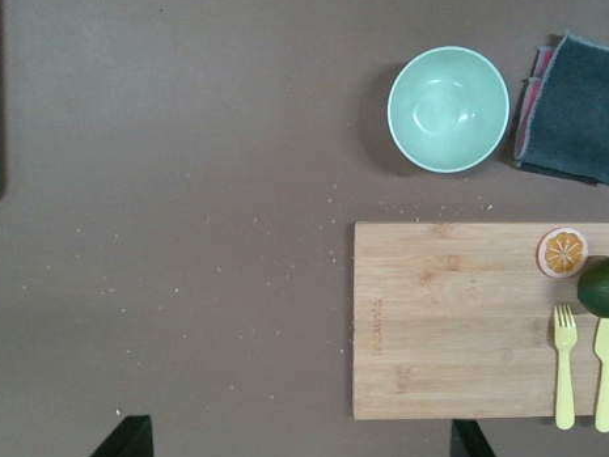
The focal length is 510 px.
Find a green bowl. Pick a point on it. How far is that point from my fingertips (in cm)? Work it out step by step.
Where the fingertips would meet: at (306, 431), depth ≈ 16.4 cm
Green bowl: at (448, 97), depth ≈ 52.7 cm
Forward = object depth - fingertip depth = 52.7 - 16.4 = 36.3 cm
Right of the fingertips ≈ 12.4 cm
Down from the fingertips ≈ -21.5 cm
Total distance = sqrt(forward^2 + right^2 + down^2) = sqrt(36.3^2 + 12.4^2 + (-21.5)^2) = 44.0 cm
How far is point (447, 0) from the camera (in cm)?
52.1
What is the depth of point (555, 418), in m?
0.606
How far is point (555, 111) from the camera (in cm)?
52.8
